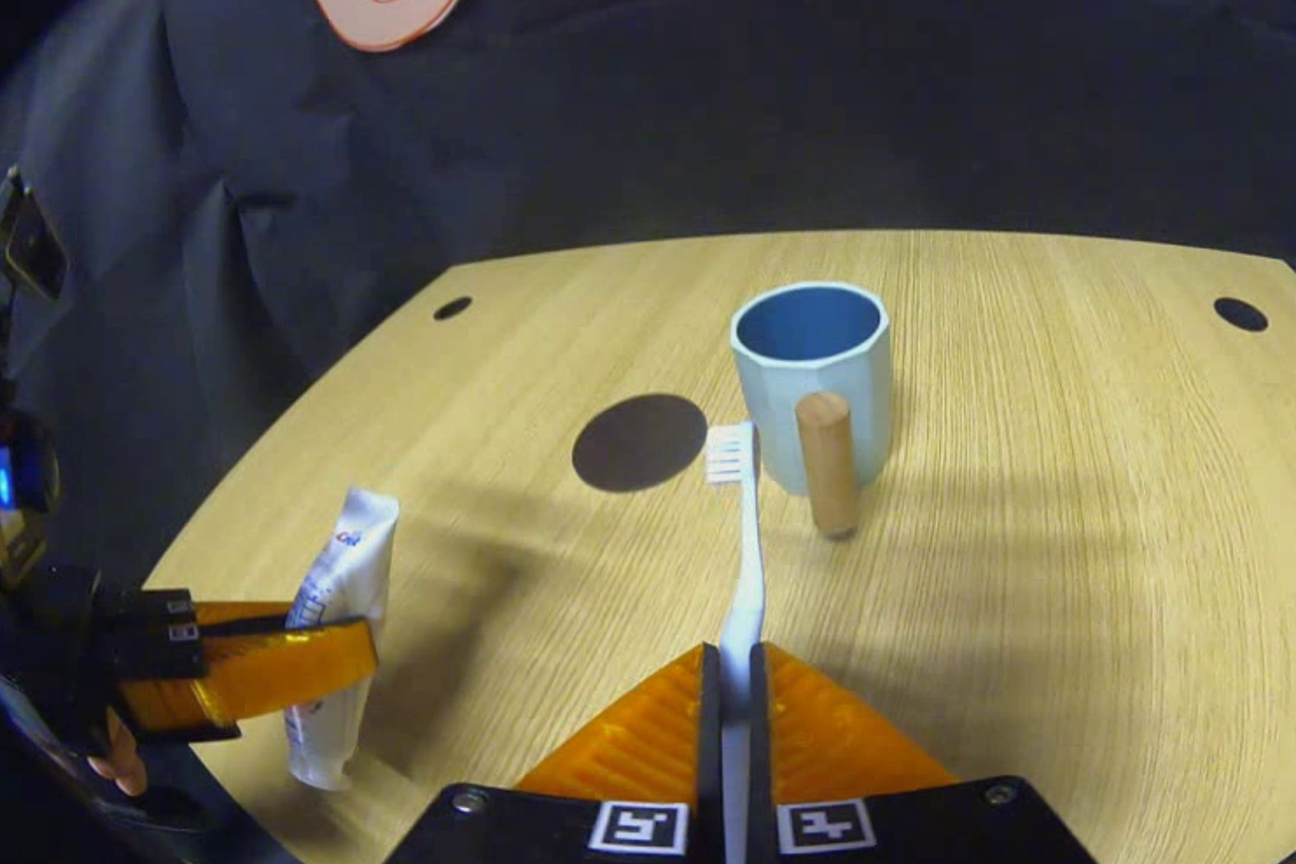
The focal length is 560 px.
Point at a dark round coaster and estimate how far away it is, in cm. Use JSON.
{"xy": [639, 443], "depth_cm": 37.8}
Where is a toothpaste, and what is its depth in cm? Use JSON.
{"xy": [359, 595], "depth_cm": 18.9}
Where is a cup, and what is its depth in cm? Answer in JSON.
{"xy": [810, 329], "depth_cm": 30.1}
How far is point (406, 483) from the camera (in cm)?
39.6
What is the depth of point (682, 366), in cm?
43.9
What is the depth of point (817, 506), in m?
0.256
